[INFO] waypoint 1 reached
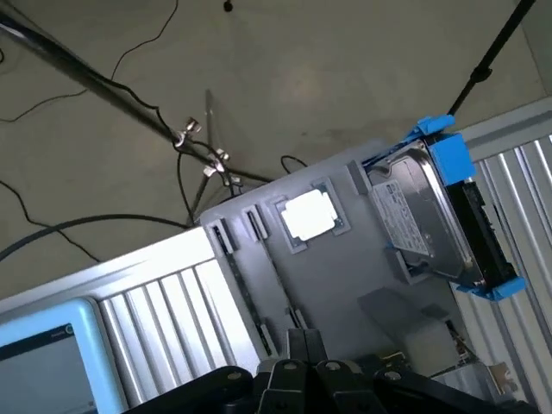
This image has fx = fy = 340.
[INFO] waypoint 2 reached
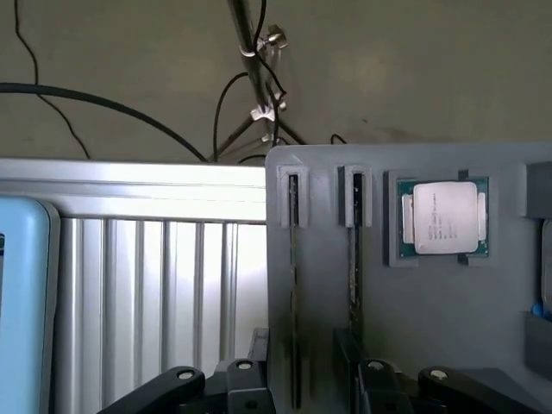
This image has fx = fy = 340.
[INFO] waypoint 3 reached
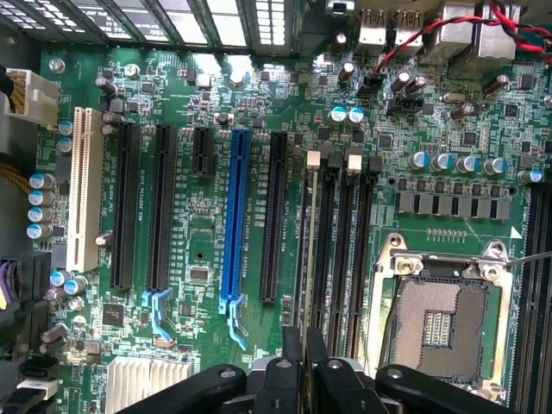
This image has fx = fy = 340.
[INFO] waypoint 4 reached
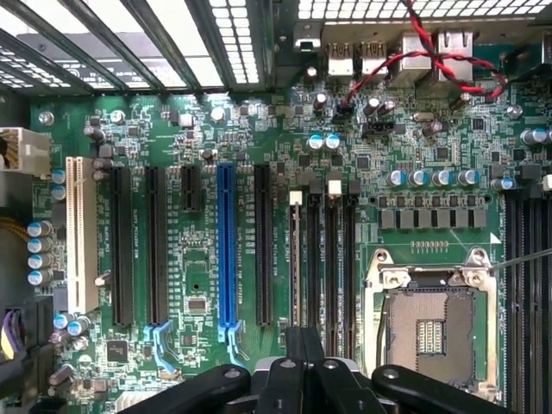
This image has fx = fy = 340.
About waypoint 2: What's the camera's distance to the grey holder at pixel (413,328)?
approx. 0.21 metres
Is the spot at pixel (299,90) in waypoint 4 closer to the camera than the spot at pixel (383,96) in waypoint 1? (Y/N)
Y
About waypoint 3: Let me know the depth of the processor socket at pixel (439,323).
approx. 0.19 metres
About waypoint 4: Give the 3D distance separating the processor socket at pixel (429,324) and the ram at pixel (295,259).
approx. 0.09 metres
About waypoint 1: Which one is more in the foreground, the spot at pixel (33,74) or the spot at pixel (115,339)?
the spot at pixel (115,339)
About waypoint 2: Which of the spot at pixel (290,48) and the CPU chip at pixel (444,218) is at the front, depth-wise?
the CPU chip at pixel (444,218)
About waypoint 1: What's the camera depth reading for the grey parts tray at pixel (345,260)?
approx. 0.35 metres
